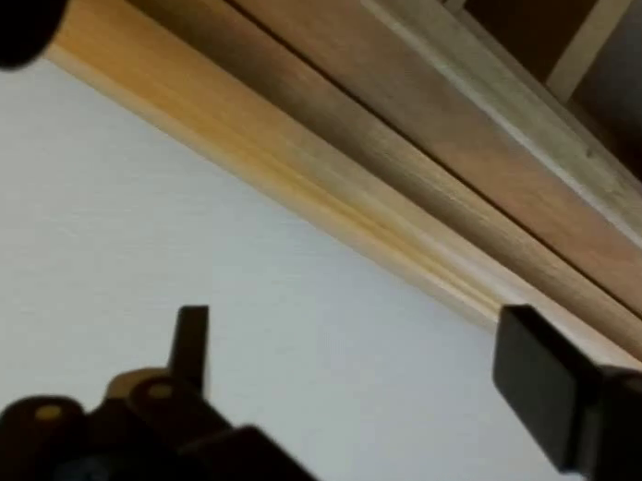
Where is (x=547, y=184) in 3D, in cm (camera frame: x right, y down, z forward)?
(8.4, -2.1, 27.0)

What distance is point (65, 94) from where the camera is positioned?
396 millimetres

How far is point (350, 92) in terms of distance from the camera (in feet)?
0.79

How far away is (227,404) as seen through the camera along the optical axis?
0.49m

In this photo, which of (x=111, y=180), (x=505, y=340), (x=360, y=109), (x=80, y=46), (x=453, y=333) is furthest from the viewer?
(x=453, y=333)

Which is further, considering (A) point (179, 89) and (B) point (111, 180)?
(B) point (111, 180)

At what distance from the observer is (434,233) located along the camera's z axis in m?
0.27

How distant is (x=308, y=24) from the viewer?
21.5 centimetres

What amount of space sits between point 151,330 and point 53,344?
65 millimetres

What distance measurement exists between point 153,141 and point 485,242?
23.0 cm

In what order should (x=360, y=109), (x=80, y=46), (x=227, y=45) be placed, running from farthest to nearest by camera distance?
1. (x=360, y=109)
2. (x=227, y=45)
3. (x=80, y=46)

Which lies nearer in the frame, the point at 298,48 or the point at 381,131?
the point at 298,48

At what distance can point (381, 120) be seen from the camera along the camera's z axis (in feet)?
0.82

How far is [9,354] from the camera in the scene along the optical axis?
40.6 centimetres

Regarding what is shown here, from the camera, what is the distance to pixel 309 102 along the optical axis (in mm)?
235

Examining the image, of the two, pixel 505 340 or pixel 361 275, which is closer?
pixel 505 340

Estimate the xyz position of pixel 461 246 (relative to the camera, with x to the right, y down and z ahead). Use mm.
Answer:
(55, 2, 280)

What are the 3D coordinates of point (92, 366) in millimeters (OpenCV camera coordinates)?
(-151, 83, 432)

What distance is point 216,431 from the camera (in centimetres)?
10.1

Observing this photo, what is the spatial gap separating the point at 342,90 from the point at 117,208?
233 mm

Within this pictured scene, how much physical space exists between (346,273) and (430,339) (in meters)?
0.10

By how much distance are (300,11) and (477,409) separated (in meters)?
0.49

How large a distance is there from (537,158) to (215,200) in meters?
0.25
